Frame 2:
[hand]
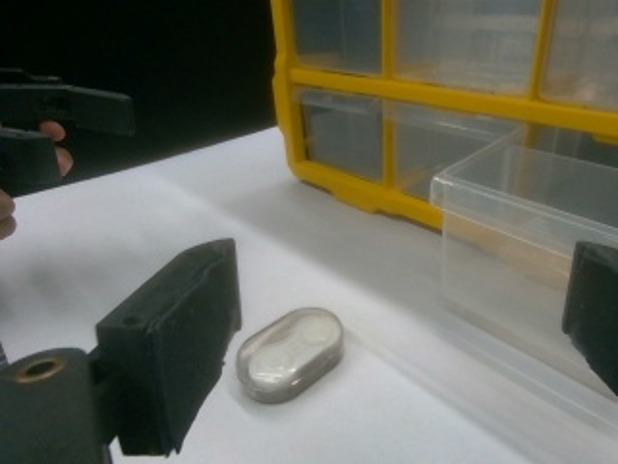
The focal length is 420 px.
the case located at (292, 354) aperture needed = 4.2 centimeters
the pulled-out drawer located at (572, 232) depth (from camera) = 16.1 centimeters
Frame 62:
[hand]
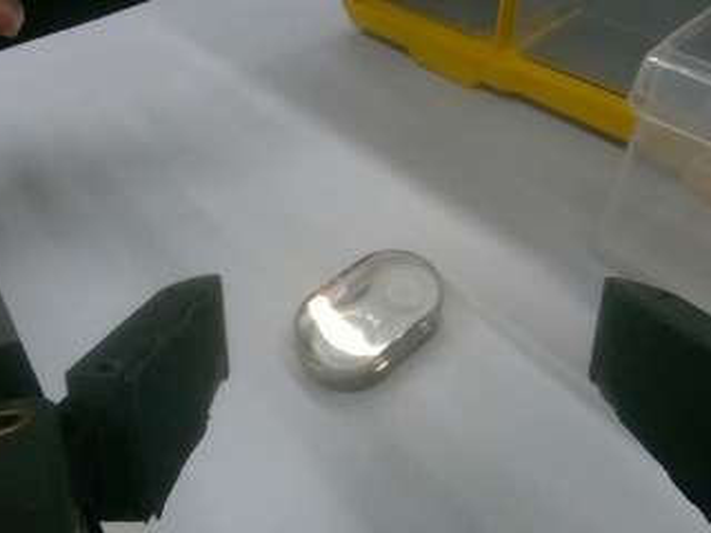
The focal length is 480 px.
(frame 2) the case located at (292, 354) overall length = 6.4 centimeters
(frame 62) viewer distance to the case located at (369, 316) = 18.2 centimeters
